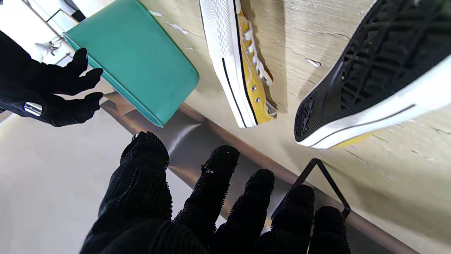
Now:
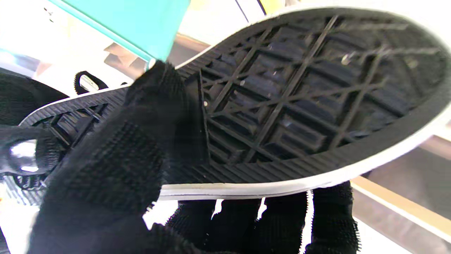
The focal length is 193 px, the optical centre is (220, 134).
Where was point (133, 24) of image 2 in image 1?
[148, 91]
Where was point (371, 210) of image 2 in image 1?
out of view
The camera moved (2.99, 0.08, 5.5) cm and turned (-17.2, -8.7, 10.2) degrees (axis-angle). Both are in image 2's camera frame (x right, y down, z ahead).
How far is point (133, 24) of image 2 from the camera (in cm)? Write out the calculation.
In image 1: (148, 91)
Lens distortion: small
Without the rotation = (148, 91) rotated by (17.2, 8.7, -10.2) degrees = (162, 40)
Disparity in x = 162 - 133 = 29 px
Pixels from centre = 162 - 220 = -58 px
Depth = (focal length × move right - pixels from centre × move ahead) / disparity = (193 × 2.99 - (-58) × 5.5) / 29 = (577.07 - (-319)) / 29 = 896.07 / 29 = 30.9 cm
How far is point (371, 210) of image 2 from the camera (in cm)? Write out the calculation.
In image 1: out of view, so can't triangulate
Depth by eye ≈ 38.0 cm
